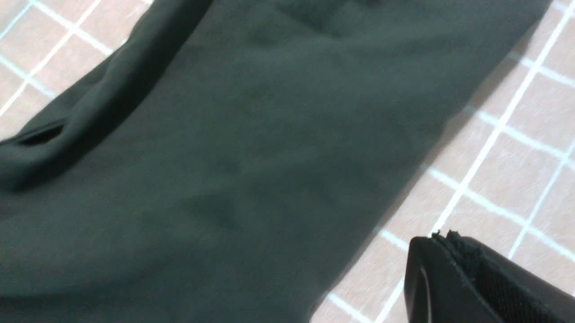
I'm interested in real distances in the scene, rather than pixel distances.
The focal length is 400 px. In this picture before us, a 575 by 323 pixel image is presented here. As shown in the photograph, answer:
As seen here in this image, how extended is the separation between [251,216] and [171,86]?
4.01 inches

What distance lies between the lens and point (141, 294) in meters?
0.234

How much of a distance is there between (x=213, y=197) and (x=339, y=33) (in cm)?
13.0

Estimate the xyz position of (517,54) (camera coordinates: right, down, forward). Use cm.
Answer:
(14.3, -7.0, 25.5)

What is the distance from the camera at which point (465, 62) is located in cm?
24.9

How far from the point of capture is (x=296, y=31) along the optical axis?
260 millimetres

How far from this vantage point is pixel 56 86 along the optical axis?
0.891ft

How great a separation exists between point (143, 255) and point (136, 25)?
15.1cm

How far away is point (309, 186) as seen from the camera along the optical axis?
0.772 ft

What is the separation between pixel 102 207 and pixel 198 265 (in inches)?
2.72

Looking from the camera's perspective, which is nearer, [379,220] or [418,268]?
[418,268]

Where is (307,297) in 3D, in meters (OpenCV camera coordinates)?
(0.010, 0.073, 0.226)

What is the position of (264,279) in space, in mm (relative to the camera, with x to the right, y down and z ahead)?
(-14, 64, 229)

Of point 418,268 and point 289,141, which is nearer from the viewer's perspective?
point 418,268

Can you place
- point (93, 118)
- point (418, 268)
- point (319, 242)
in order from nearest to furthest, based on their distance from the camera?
point (418, 268)
point (319, 242)
point (93, 118)

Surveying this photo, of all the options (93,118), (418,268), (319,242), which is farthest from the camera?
(93,118)

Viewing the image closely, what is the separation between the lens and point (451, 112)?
24.4cm

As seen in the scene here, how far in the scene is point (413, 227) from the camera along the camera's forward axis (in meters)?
0.232

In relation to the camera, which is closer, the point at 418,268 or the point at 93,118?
the point at 418,268

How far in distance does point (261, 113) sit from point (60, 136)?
0.422 feet

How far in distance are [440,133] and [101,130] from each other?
21.0 centimetres

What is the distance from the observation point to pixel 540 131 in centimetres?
24.1

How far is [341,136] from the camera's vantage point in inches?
9.44
